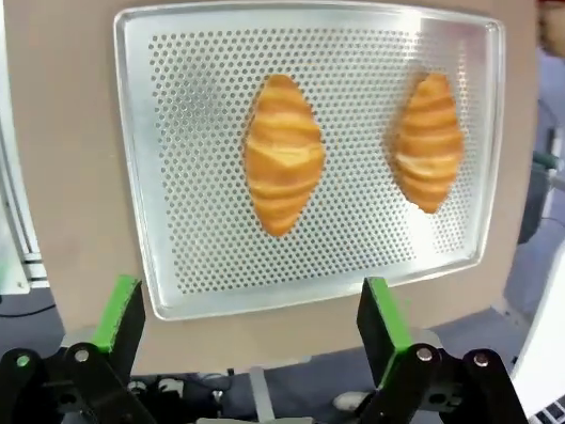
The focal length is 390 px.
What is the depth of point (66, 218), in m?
0.350
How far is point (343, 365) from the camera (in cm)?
165.5
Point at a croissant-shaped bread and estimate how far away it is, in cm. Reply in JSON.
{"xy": [283, 148], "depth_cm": 31.3}
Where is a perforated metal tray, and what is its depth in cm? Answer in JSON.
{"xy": [194, 61], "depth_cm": 32.8}
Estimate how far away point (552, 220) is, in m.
1.603
